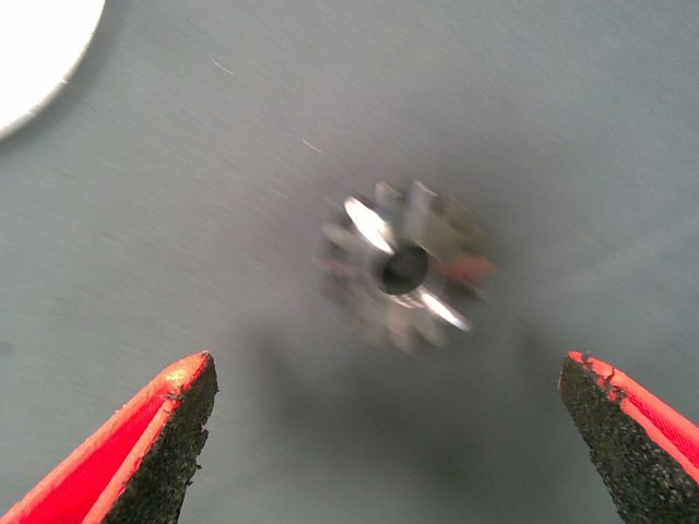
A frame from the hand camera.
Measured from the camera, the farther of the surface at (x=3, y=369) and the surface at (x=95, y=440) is the surface at (x=3, y=369).
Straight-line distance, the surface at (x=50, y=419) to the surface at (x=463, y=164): 0.16 m.
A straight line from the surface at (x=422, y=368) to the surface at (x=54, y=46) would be 0.14 m long.
